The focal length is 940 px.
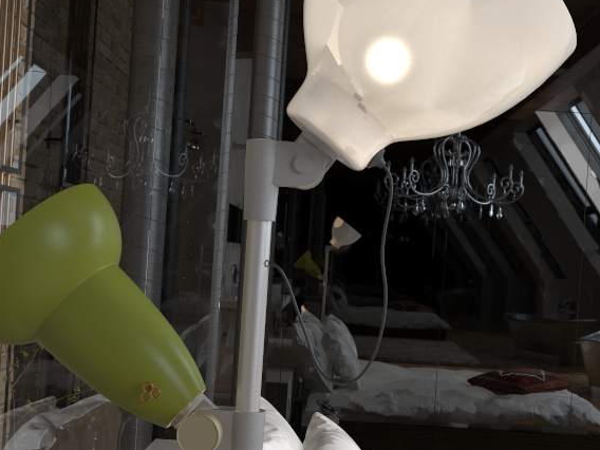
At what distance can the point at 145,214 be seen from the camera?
2123 mm

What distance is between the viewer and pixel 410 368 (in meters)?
4.43

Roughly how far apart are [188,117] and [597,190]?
98.5 inches

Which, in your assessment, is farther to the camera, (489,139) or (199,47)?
(489,139)

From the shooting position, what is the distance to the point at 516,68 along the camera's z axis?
81 centimetres

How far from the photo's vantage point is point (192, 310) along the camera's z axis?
9.56 ft

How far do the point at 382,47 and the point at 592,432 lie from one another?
4.00 metres

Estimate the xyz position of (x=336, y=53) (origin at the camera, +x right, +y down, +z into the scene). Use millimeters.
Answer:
(33, -150, 830)

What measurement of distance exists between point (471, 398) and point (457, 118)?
3749mm

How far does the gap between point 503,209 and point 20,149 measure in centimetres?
342

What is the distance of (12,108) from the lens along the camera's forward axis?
1.25 meters

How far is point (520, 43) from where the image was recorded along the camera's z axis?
2.61 ft

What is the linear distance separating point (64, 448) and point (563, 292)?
10.8 feet

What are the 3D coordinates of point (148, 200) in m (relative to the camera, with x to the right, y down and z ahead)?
(-0.34, -0.05, 2.15)

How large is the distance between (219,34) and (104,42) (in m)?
1.48

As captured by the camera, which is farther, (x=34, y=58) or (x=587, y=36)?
(x=587, y=36)

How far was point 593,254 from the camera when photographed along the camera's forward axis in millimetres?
4419

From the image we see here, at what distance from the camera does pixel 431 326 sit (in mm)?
4433

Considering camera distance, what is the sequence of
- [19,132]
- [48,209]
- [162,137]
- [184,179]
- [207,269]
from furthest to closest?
1. [207,269]
2. [184,179]
3. [162,137]
4. [19,132]
5. [48,209]

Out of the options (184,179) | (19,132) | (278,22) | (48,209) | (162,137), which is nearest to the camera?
(48,209)

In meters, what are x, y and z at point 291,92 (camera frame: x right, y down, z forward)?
(-0.04, -0.63, 4.50)

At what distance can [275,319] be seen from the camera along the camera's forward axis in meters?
4.46

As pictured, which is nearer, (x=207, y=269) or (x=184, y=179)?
(x=184, y=179)
